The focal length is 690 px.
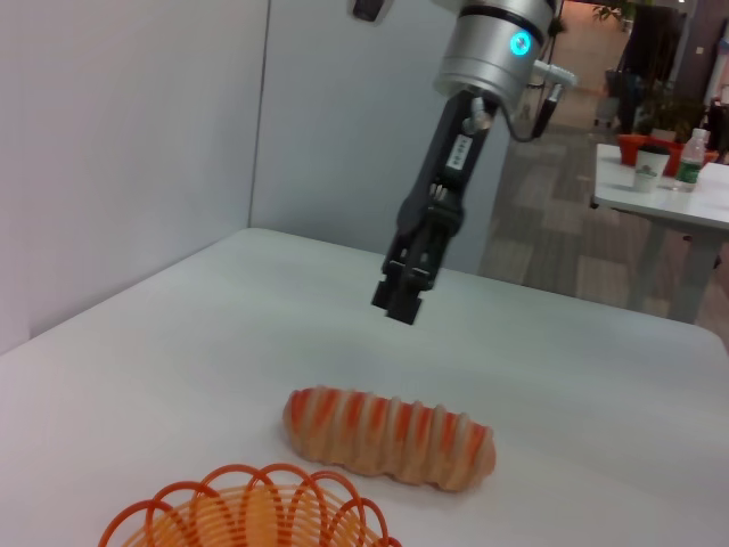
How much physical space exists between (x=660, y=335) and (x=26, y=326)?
601mm

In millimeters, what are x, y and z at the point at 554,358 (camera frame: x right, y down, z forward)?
(182, 75, 644)

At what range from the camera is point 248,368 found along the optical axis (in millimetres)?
554

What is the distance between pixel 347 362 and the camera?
22.98 inches

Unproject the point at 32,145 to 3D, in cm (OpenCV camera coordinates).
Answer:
(-23.4, -9.5, 50.6)

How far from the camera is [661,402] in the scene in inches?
23.25

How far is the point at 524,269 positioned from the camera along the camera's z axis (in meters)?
2.655

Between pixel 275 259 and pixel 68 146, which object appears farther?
pixel 275 259

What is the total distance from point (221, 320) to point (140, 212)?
134 millimetres

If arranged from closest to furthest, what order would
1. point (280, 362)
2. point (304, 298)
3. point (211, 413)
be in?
point (211, 413) → point (280, 362) → point (304, 298)

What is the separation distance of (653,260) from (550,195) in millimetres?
1970

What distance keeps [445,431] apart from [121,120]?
380 millimetres

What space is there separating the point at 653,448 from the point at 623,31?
16.165 feet

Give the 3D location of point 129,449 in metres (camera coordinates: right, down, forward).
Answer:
(-0.143, 0.108, 0.440)

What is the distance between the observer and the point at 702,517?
0.450m

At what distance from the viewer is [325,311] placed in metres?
0.676

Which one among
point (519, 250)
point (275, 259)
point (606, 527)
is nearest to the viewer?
point (606, 527)

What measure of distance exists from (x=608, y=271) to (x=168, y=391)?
2536 millimetres

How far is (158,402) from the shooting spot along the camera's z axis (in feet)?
1.615

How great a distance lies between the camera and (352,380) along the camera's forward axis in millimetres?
557

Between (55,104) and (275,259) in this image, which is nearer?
(55,104)

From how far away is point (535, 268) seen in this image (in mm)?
2684

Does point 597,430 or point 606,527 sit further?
point 597,430
